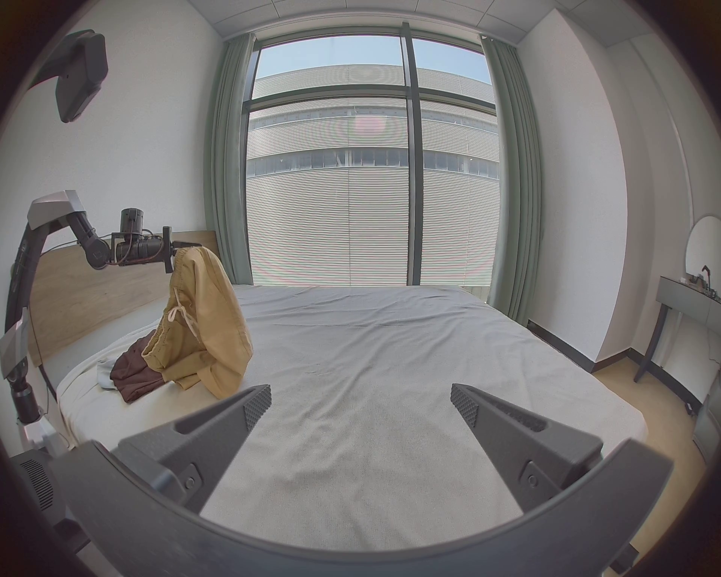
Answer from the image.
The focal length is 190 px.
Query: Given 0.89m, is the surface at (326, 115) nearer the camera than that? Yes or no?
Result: No.
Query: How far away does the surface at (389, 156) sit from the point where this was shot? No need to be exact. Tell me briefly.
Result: 1.4m.
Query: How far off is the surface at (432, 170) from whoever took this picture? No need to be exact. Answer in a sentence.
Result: The depth is 1.3m.
